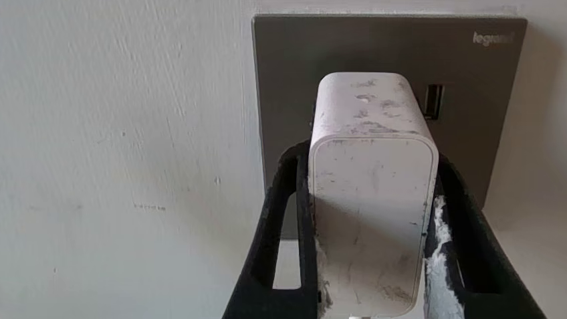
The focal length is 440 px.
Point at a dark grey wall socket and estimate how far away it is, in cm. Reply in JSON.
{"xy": [390, 52], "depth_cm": 13.8}
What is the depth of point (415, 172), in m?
0.094
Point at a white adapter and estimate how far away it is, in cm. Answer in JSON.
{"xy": [373, 199], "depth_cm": 9.7}
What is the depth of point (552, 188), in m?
0.172
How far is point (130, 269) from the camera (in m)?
0.194
